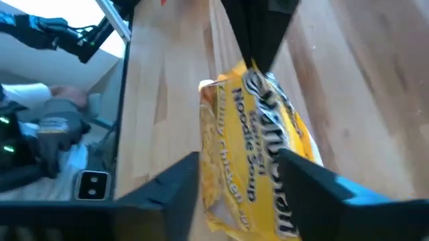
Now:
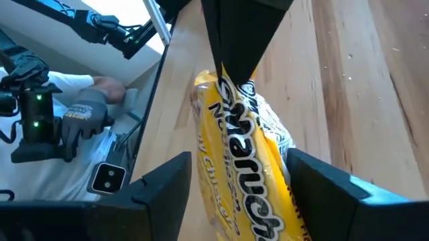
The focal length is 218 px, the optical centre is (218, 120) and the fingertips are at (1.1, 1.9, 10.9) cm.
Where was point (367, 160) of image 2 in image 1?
[340, 113]
